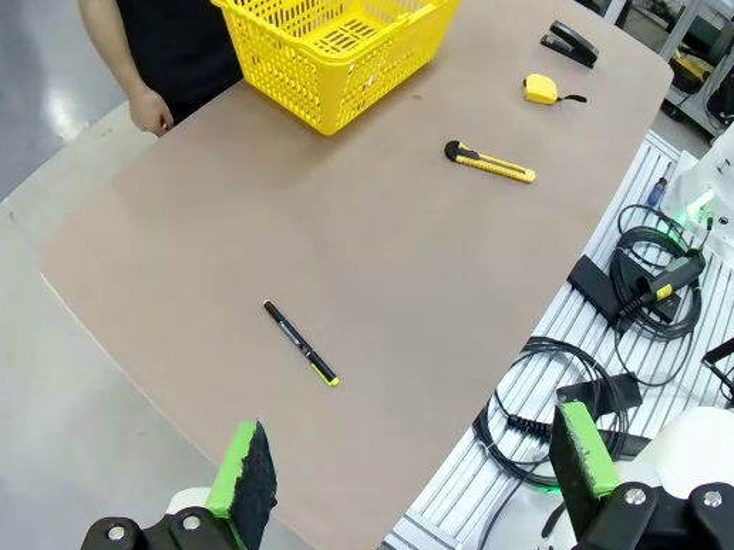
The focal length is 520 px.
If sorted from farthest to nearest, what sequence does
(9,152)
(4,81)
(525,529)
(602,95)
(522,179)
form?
(4,81)
(9,152)
(602,95)
(522,179)
(525,529)

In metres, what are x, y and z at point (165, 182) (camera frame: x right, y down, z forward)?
(-0.289, -0.131, 0.693)

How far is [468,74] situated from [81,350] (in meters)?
1.374

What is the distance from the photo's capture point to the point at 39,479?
125.3cm

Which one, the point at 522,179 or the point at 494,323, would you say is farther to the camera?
the point at 522,179

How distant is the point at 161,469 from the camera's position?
1326 millimetres

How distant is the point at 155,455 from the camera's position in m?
1.341

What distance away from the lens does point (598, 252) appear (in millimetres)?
889

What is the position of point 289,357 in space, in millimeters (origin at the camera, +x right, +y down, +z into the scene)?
(-92, 98, 603)

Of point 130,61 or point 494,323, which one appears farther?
point 130,61

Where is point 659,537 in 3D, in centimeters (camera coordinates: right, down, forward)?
(5.8, 5.3, 8.1)

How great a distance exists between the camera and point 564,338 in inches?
31.98

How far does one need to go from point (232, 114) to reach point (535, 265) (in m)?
0.508

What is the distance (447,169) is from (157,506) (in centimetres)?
120.3

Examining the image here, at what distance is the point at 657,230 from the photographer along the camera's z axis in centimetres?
91.5

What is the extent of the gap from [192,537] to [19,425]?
1.681m

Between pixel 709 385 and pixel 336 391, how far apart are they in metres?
0.702

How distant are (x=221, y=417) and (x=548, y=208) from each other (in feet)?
1.786

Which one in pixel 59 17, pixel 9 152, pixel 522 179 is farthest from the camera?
pixel 59 17

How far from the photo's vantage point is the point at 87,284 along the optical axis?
0.615 metres

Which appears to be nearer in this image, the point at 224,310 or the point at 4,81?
the point at 224,310

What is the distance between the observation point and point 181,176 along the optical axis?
700mm

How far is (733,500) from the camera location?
77 millimetres
